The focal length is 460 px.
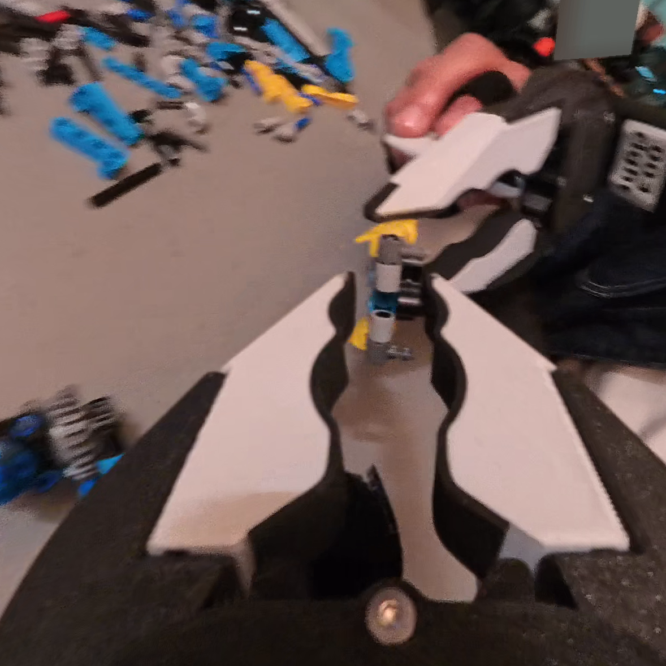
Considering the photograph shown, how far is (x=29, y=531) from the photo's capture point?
0.502 feet

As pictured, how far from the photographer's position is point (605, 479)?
0.067 m

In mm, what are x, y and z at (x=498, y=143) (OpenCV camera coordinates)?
(63, -72, 163)

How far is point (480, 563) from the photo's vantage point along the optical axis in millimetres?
73

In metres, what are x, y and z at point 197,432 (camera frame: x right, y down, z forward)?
(-0.023, 0.017, 0.084)

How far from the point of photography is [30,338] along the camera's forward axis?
0.180 m

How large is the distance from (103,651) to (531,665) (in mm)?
48

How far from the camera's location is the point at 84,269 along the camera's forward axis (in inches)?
8.00

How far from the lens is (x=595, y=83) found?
0.191m

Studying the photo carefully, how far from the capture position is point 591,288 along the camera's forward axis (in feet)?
1.198

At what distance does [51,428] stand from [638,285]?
391 millimetres

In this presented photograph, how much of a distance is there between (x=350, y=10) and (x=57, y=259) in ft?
1.636

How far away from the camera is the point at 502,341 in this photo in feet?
0.323

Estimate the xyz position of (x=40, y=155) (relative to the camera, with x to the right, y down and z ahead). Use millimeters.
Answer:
(-126, -79, 220)

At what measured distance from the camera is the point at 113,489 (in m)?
0.076
